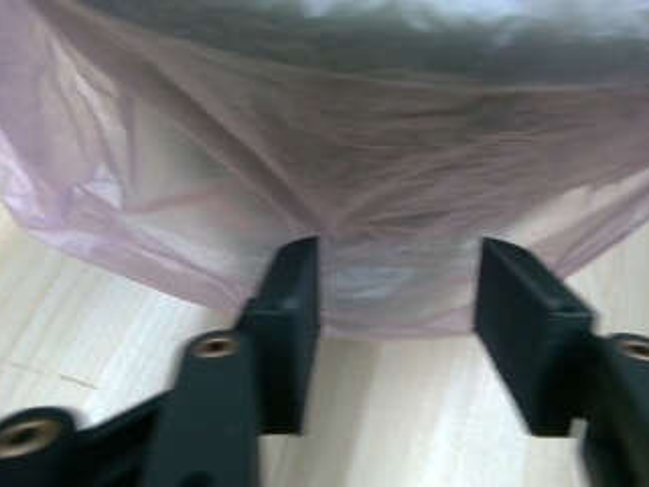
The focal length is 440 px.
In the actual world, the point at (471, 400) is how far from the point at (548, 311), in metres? 0.17 metres.
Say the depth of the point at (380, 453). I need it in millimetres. 206 millimetres.
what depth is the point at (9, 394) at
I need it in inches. 9 inches.
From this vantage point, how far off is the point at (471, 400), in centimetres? 22 centimetres.
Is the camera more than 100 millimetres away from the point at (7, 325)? Yes.
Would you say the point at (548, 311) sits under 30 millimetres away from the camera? No.
